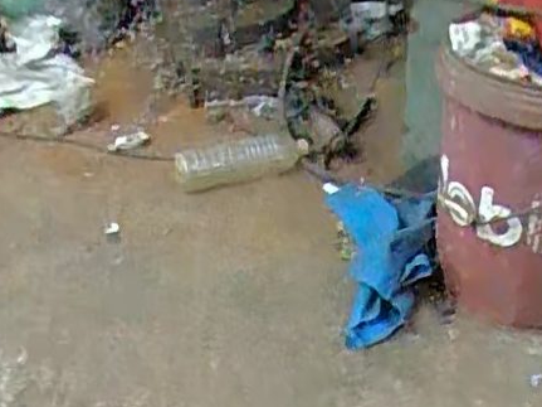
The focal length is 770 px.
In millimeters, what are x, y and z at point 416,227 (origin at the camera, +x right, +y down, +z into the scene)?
(223, 36, 1169)

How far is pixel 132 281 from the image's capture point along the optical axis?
1.106m

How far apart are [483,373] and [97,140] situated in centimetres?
79.5

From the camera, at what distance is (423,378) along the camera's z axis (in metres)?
1.004

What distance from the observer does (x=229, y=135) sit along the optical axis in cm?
153.4

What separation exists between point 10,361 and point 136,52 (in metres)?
0.619

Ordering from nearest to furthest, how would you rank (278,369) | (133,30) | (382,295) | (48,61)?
(278,369), (382,295), (133,30), (48,61)

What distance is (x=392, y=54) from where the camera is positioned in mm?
1583

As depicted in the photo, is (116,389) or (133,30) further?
(133,30)

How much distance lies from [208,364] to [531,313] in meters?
0.452

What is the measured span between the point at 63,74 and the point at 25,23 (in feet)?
0.436

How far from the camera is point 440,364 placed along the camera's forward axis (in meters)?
1.021

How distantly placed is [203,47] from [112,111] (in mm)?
235

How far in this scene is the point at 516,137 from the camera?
90.7cm

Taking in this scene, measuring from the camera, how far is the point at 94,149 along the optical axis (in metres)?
1.413

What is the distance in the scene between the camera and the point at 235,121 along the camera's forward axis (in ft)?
5.177

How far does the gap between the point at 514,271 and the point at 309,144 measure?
543 mm

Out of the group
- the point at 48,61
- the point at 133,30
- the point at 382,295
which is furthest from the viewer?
the point at 48,61

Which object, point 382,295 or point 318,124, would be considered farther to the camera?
point 318,124

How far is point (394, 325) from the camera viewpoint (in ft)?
3.541

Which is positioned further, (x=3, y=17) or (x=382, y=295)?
(x=3, y=17)

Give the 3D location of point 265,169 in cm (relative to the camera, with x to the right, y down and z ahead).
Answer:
(-0.9, -6.4, 145.8)

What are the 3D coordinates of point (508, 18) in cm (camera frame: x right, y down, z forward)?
(31.6, -24.6, 101.5)
